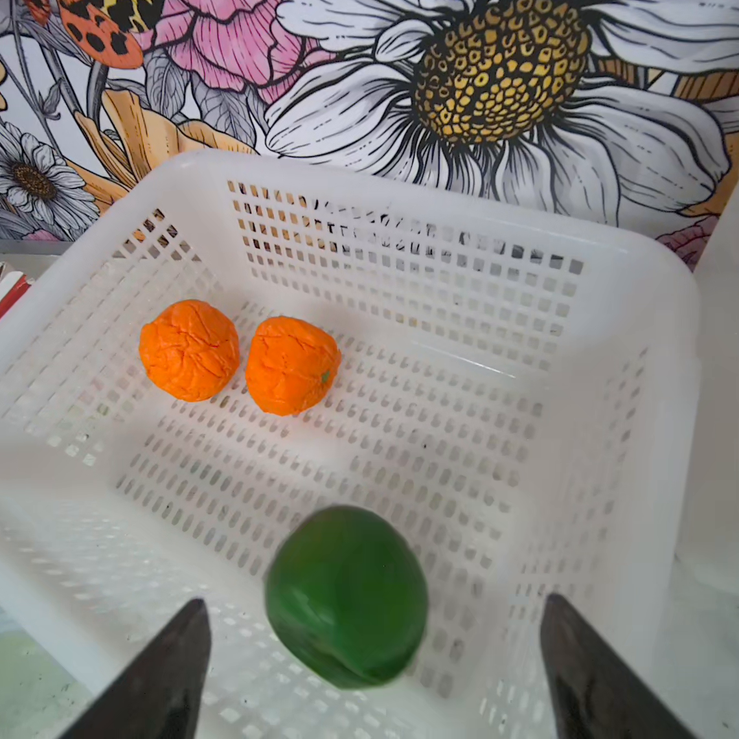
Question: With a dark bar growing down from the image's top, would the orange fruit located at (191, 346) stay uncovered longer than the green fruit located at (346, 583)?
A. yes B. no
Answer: B

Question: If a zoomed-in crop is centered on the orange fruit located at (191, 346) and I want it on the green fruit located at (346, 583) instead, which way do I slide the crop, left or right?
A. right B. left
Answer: A

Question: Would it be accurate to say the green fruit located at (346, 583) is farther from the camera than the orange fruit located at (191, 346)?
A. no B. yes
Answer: A

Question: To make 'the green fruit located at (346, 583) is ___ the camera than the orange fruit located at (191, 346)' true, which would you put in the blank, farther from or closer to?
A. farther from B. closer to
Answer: B

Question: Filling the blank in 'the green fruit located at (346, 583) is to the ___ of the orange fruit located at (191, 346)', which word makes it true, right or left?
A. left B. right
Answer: B

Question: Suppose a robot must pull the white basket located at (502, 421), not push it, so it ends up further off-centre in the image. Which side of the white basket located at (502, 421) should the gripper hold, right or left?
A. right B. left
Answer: A

